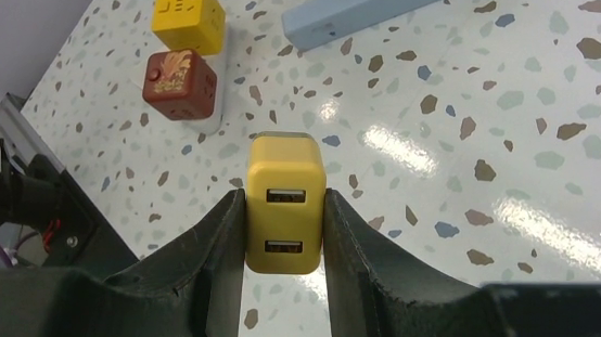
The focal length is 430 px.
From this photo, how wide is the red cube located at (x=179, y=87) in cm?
7.5
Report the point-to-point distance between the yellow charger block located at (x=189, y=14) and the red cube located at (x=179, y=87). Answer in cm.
8.6
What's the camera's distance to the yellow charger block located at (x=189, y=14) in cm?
44.7
